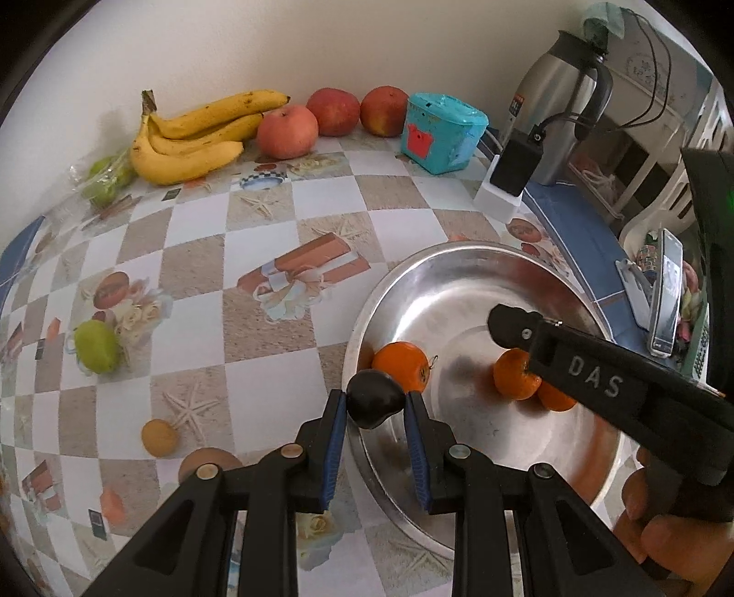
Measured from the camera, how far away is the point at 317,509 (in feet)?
0.21

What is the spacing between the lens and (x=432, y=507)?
63 millimetres

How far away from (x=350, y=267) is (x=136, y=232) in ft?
0.79

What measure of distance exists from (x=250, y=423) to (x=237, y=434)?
0.01 metres

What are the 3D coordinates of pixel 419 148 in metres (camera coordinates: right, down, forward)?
(0.056, -0.205, 0.282)

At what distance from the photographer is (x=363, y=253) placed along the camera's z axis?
0.742ft

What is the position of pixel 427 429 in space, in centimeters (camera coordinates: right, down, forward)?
(1.9, 3.5, 8.8)

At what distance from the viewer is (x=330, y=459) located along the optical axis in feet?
0.25

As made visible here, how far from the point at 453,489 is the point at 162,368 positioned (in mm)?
201

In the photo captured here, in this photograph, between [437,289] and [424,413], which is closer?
[424,413]

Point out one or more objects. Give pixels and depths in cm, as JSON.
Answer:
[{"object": "dark fruit", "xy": [374, 399], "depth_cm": 11.2}]

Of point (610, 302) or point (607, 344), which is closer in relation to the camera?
point (607, 344)

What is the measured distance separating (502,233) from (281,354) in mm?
247

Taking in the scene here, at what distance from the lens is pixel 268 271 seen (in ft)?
0.68

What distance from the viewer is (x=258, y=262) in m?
0.21

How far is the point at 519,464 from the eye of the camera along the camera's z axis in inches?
6.45

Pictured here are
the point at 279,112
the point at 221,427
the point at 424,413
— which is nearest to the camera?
the point at 424,413

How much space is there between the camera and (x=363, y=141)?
320 millimetres
